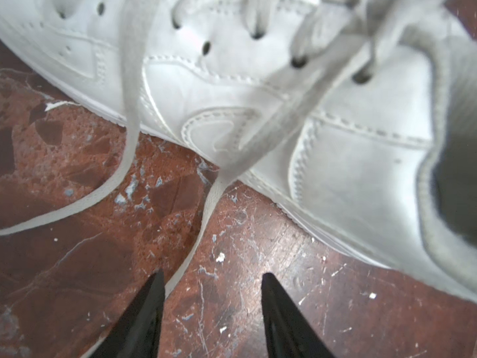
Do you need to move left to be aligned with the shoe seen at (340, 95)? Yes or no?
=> no
